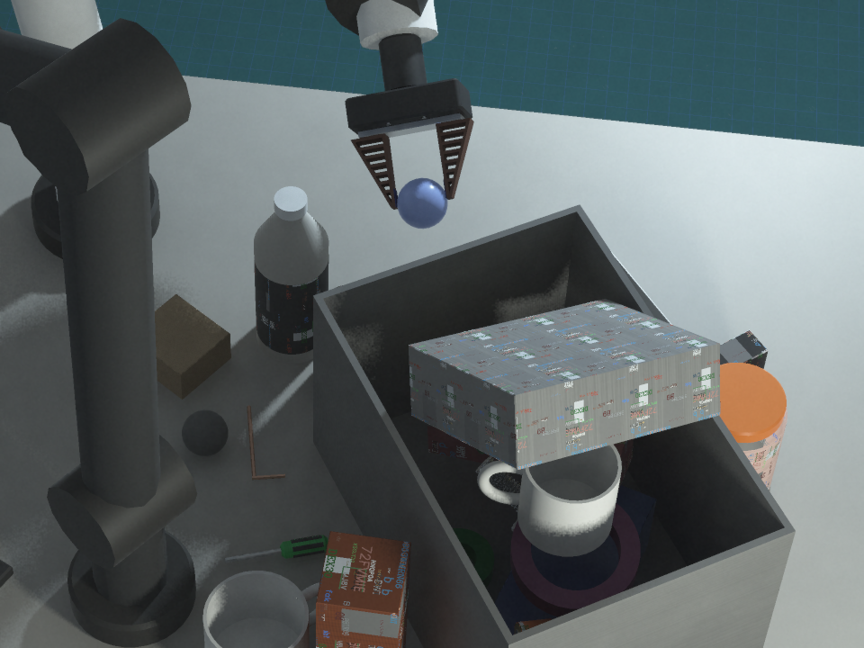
lens-to-mug @ (258, 612) distance	7.1 feet
camera depth of the box @ (563, 382)	6.4 feet
depth of point (179, 421)	7.6 feet
true distance the ball @ (204, 433) to the box @ (563, 382)	1.4 feet
the ball @ (204, 433) distance to camera	7.4 feet
depth reading for point (544, 229)	7.2 feet
